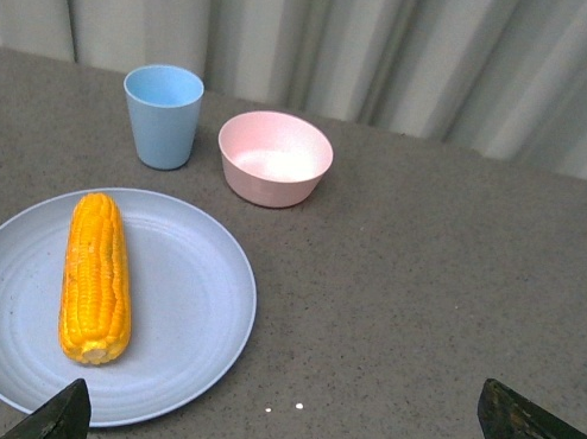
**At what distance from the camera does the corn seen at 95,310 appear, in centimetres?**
32.4 centimetres

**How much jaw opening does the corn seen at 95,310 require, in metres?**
0.047 metres

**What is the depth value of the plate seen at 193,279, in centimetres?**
40.7 centimetres

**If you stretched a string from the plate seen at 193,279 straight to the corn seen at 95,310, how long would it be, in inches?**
4.1 inches

